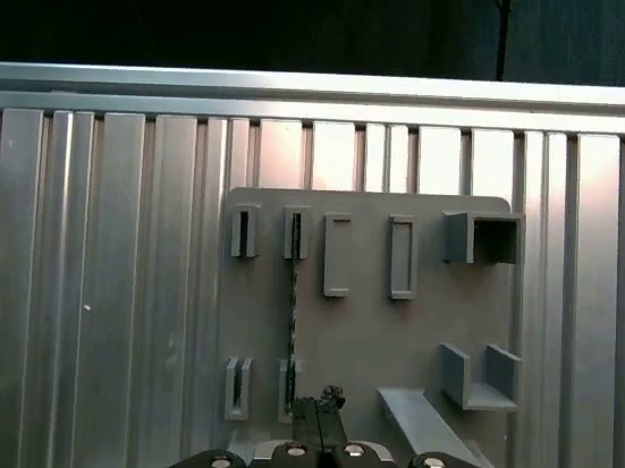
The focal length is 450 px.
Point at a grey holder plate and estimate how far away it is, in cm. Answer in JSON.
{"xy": [403, 308], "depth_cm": 32.6}
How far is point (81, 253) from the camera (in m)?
0.335
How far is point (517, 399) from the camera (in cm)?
28.7
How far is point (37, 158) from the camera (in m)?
0.339
